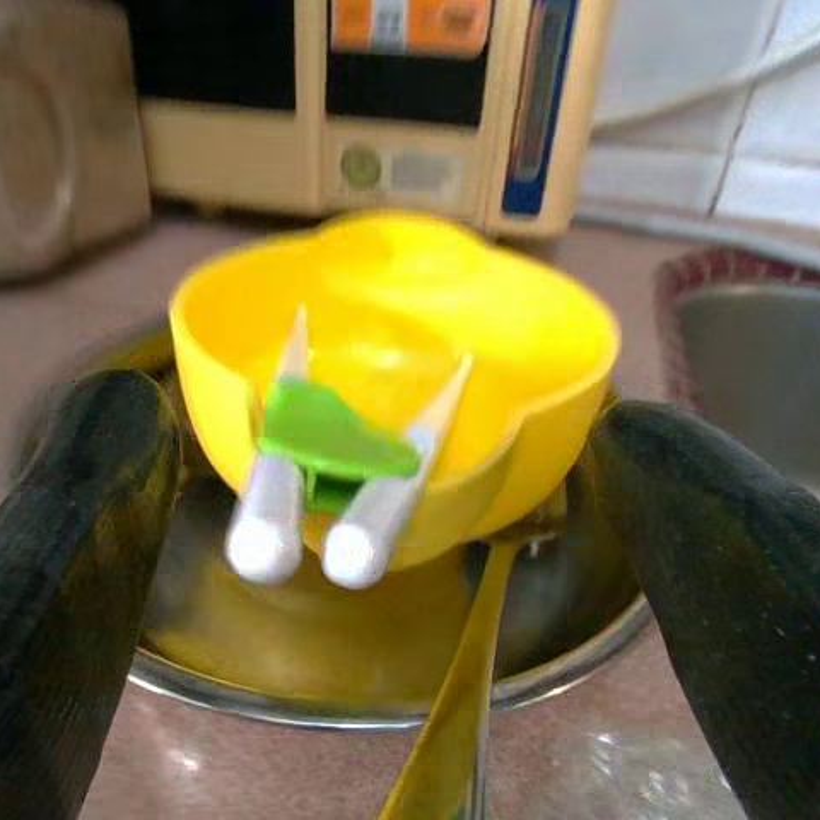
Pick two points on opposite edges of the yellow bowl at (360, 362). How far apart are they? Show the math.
Real span: about 10.7 cm
Endpoints: (191, 277), (568, 467)
Apparent span = sqrt((568 - 191)^2 + (467 - 277)^2) = 422 px
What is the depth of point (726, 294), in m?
0.38
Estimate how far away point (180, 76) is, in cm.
32.8
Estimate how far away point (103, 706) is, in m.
0.07
